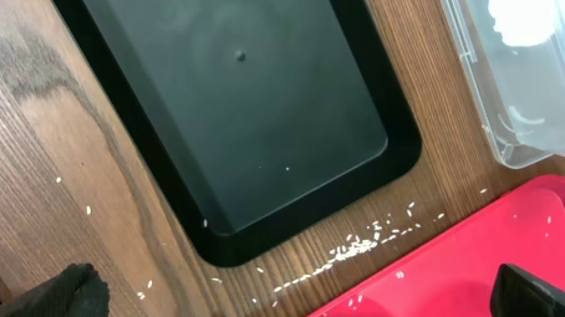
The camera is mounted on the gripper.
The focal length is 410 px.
distance camera point (126, 262)
Report lengths in centimeters. A rough figure will do. Return JSON.
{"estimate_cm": 32}

What is the range offset of point (187, 233) behind point (539, 6) in centimeters? A rough figure will do. Return JSON.
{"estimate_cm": 6}

Could you estimate how far point (527, 35) is from the camera in centimeters? A rough figure will do. Return JSON.
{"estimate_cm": 29}

Is point (397, 123) farther from the camera than point (110, 46)? Return JSON.
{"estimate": true}

Can you estimate how far point (539, 6) is from point (187, 233) in centimeters? A rough figure will do. Return JSON.
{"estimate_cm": 30}

Please report the distance between the lens and point (214, 165). Report lengths in centimeters. A rough figure will do. Return JSON.
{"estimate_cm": 32}

What is the Euclidean distance between point (126, 262) and point (110, 46) in centimeters? A rough figure will do. Return JSON.
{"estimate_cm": 17}

